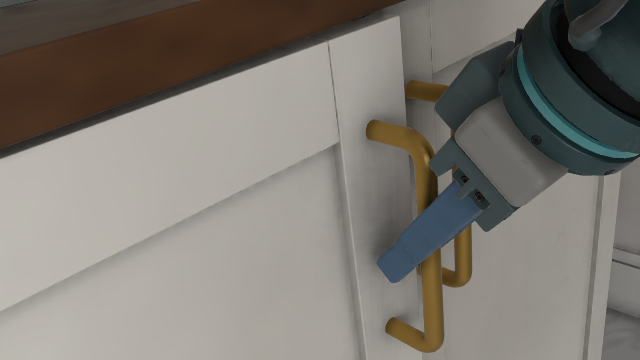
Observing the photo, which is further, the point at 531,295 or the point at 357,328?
the point at 531,295

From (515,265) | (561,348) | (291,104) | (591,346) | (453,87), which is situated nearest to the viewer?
(453,87)

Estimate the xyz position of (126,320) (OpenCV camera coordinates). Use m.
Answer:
(-0.085, 0.062, 0.266)

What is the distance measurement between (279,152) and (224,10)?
73 millimetres

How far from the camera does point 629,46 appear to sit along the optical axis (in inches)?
7.36

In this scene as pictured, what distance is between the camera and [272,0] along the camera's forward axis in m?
0.273

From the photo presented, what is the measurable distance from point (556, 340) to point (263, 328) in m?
0.537

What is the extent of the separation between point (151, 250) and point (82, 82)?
8.2 cm

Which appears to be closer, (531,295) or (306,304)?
(306,304)

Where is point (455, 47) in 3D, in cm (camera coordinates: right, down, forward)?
(9.3, -9.1, 41.6)

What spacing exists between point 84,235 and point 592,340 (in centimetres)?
78.2

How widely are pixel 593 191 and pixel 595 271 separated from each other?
0.122m

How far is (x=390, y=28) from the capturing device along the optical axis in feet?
1.070

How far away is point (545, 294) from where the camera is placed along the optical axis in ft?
2.217

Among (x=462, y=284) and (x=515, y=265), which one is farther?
(x=515, y=265)

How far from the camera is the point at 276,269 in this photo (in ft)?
1.058

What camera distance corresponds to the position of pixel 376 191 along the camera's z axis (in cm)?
35.3

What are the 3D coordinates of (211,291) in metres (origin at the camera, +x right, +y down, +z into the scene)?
(-0.053, 0.055, 0.295)

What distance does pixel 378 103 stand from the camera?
33.5cm

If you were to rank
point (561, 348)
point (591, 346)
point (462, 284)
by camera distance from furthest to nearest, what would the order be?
point (591, 346) → point (561, 348) → point (462, 284)

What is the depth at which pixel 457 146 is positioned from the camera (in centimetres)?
24.3

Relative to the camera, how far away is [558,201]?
2.098 ft

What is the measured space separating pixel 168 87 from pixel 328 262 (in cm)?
15.0
